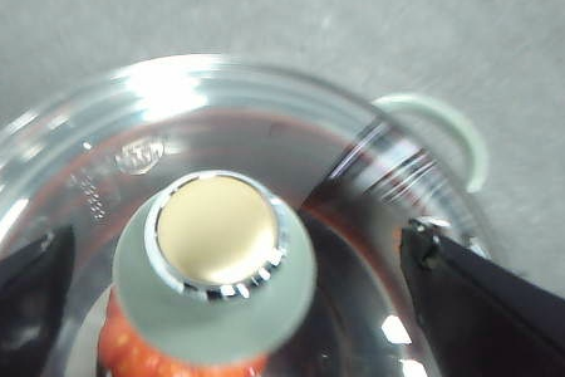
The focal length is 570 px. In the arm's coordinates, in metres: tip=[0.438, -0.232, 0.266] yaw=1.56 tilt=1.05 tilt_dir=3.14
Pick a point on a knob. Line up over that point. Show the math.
Knob: at (215, 274)
Where the gripper would land: (244, 353)
Offset right in the picture ≈ -0.009 m
Offset up in the picture ≈ 0.017 m
Picture right, in the arm's axes = (cos(yaw), sin(yaw)) = (cos(1.56), sin(1.56)) = (0.011, 1.000)
Picture up, in the arm's axes = (-sin(yaw), cos(yaw)) = (-1.000, 0.011)
Move = offset right × picture right + offset up × picture up = -0.009 × (0.011, 1.000) + 0.017 × (-1.000, 0.011) = (-0.017, -0.009) m
Goal = tip + move = (0.438, -0.232) + (-0.017, -0.009) = (0.421, -0.241) m
Length of the move = √((-0.017)² + (-0.009)²) = 0.019 m
Lined up before the move (within 0.02 m)? 0.019 < 0.02, so yes
